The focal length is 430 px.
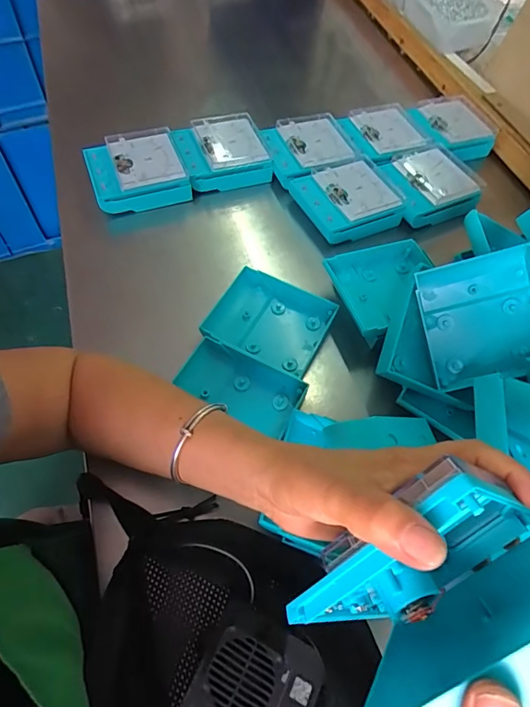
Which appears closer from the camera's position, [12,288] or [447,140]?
[447,140]

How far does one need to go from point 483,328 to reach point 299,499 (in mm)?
280

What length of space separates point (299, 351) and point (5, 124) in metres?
1.16

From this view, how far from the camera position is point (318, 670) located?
0.27 metres

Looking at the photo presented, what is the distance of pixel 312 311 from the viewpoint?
473 millimetres

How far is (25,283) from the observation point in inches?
57.76

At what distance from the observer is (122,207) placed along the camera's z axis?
52.9 cm

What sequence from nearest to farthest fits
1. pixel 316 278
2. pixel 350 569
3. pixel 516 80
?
pixel 350 569 → pixel 316 278 → pixel 516 80

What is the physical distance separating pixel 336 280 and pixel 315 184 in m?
0.15

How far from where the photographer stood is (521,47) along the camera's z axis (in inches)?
25.92

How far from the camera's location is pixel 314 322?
465 millimetres

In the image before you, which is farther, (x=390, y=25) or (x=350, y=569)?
(x=390, y=25)

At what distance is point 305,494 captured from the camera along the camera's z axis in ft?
0.73

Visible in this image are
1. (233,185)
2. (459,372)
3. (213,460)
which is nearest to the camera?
(213,460)

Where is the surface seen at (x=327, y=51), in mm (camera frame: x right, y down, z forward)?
(165, -802, 1143)

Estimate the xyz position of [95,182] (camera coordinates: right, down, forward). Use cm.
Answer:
(-20.1, -20.3, 51.2)

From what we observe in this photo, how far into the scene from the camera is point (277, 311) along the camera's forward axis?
47.5 centimetres

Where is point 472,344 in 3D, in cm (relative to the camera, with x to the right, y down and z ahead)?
(19.8, -0.9, 41.2)

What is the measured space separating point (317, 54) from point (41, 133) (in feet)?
2.54

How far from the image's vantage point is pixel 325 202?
1.743 ft

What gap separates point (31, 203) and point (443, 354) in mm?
1372

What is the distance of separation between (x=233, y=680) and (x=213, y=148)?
554 mm
